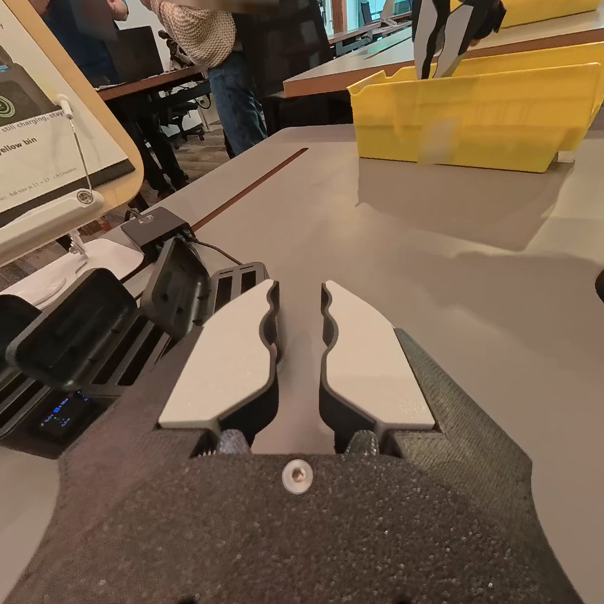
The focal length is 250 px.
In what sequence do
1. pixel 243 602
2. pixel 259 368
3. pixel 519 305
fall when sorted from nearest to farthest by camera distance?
pixel 243 602 → pixel 259 368 → pixel 519 305

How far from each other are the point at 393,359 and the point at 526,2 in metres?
0.848

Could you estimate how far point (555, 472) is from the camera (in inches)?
5.04

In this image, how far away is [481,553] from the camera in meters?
0.041

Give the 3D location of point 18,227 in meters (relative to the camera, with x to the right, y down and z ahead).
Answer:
(-0.229, -0.060, 0.204)

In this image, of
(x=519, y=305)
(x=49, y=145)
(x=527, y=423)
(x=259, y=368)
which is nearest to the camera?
(x=259, y=368)

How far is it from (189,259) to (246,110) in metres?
1.536

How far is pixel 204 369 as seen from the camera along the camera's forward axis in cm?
7.6

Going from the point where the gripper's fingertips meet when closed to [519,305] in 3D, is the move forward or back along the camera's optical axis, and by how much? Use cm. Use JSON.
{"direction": "forward", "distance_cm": 5.2}

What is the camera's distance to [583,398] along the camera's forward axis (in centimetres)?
14.7

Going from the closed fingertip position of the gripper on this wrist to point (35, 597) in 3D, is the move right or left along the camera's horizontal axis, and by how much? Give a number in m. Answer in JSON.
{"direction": "left", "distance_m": 0.039}

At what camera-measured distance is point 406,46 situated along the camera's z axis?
0.657 meters

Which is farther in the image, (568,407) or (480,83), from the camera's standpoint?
(480,83)

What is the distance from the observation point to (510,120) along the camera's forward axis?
0.295 meters

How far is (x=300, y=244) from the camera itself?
30.8cm

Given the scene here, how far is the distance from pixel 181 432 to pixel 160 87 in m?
2.127

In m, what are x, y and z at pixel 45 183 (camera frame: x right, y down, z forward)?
(-0.227, -0.105, 0.225)

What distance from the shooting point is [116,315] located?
7.67 inches

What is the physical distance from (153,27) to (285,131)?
497.8cm

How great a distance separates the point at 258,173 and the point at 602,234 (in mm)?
490

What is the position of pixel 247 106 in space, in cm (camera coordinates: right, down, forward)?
(-29.2, -103.9, 134.8)

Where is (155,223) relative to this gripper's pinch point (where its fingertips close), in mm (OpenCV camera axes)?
(-210, -104, 221)

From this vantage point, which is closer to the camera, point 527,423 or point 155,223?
point 527,423

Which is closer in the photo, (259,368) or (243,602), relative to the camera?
(243,602)

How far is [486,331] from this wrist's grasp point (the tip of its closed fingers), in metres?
0.147

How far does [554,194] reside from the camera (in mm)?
281
